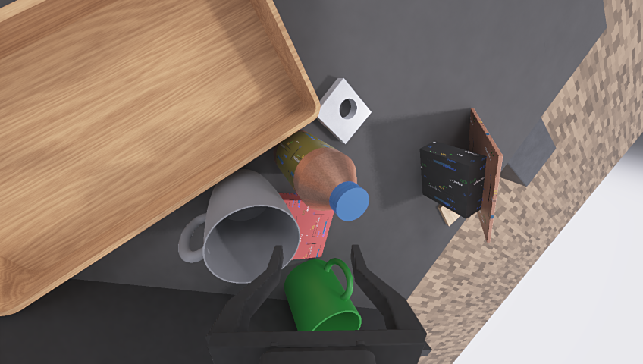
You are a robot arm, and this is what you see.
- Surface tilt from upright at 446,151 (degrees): 0°
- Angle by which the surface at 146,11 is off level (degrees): 0°
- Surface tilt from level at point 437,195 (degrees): 90°
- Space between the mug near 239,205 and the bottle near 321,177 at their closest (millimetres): 16 millimeters
